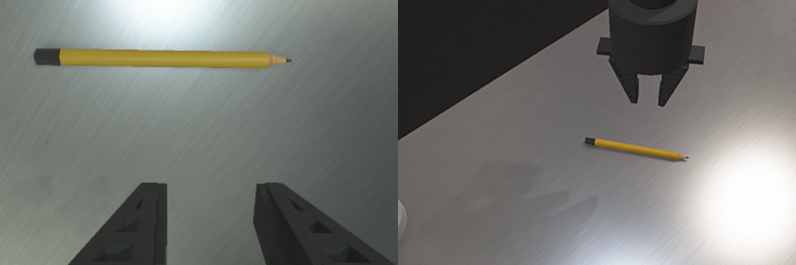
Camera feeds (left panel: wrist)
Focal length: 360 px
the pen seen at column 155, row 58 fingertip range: 11 cm
